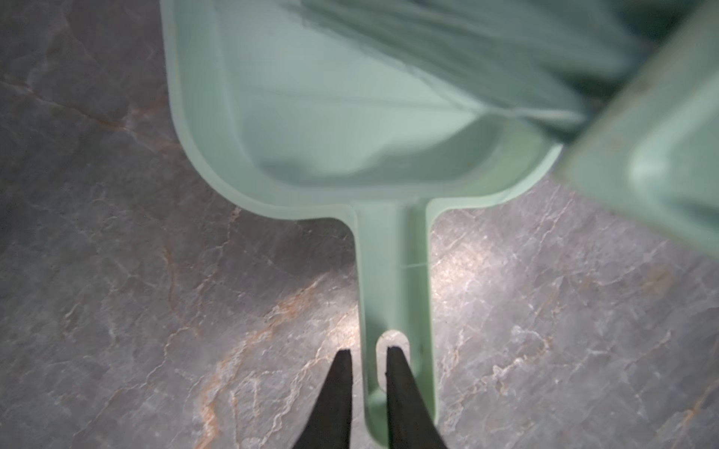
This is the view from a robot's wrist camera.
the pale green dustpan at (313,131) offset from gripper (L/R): left by 2 cm
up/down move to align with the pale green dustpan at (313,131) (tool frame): up by 7 cm
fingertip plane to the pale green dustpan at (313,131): 5 cm
